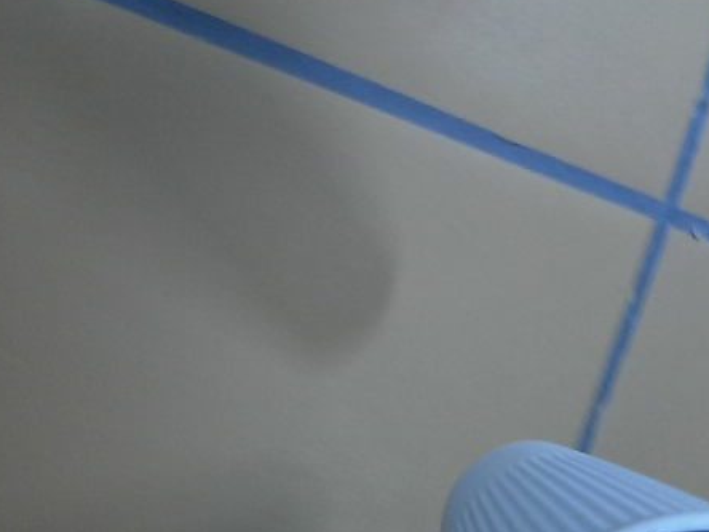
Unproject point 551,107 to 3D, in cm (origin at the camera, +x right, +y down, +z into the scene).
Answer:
(8.1, -6.5, 30.2)

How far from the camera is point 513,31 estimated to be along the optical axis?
0.969ft

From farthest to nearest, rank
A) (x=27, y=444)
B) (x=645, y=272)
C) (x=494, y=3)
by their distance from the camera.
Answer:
1. (x=645, y=272)
2. (x=494, y=3)
3. (x=27, y=444)

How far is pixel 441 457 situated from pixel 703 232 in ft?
0.509

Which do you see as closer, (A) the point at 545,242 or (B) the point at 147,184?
(B) the point at 147,184

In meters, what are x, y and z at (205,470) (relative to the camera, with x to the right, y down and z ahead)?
(-0.055, 0.076, 0.278)

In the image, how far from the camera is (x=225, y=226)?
0.900ft

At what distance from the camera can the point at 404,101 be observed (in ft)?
0.939

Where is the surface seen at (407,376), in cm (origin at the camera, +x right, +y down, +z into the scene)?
(2.1, 4.4, 29.5)

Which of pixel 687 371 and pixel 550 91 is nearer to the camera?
pixel 550 91

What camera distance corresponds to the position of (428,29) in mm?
287

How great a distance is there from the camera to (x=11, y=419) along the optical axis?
0.858 feet

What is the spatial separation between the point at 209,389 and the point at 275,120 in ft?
0.332

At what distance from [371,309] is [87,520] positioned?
0.127 meters

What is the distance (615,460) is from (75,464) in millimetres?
221

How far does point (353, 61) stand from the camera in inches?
11.07

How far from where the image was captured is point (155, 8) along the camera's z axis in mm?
263

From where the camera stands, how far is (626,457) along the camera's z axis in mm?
322

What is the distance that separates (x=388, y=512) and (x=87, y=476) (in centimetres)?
11.4

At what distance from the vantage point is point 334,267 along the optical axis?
285 millimetres

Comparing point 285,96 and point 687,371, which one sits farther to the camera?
point 687,371

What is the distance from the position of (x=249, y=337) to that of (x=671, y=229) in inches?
7.41

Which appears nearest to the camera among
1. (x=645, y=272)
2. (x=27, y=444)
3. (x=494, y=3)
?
(x=27, y=444)
